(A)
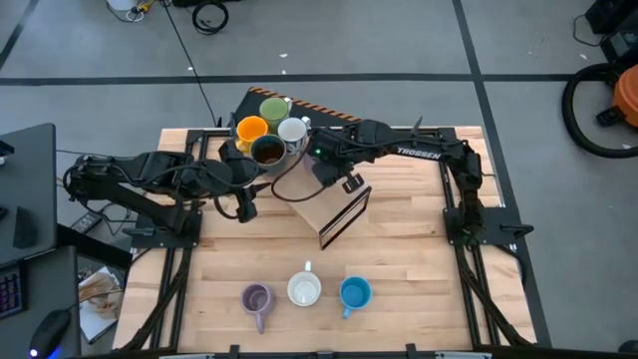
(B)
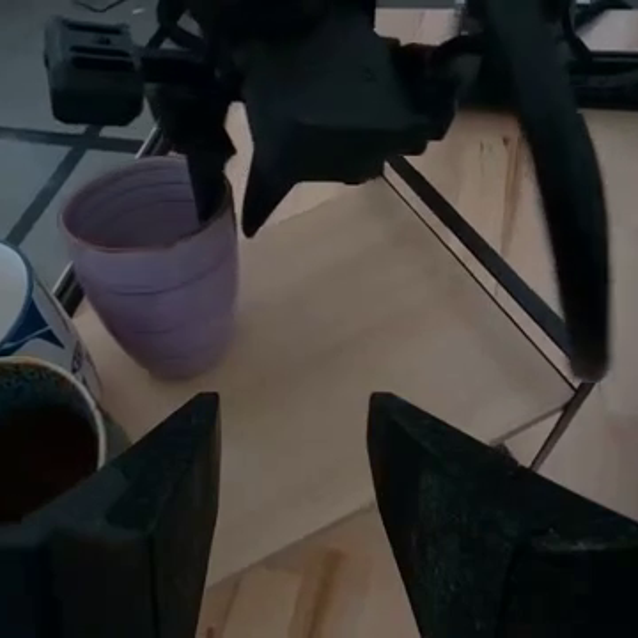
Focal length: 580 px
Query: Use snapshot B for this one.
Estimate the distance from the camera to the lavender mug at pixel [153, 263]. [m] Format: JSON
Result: {"value_m": 0.264}
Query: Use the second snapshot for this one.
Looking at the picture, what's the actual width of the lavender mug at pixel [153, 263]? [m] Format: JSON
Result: {"value_m": 0.079}
